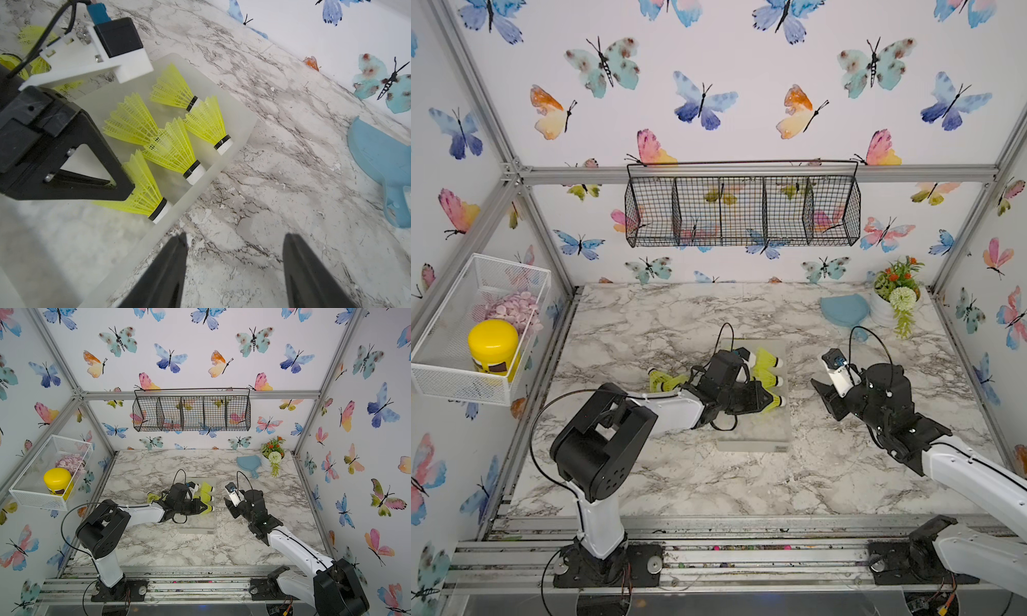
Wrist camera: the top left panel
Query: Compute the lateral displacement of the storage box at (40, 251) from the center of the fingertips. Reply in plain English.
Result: The arm's lateral step to align the jaws with the storage box at (40, 251) is 7.2 inches to the left.
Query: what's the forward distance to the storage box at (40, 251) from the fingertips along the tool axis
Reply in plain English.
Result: Only counting the approach direction, the storage box at (40, 251) is forward of the fingertip plane by 2.7 inches.
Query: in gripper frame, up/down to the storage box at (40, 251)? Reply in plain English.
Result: In the wrist camera image, the vertical offset of the storage box at (40, 251) from the gripper's pointing line is 4.0 inches down.
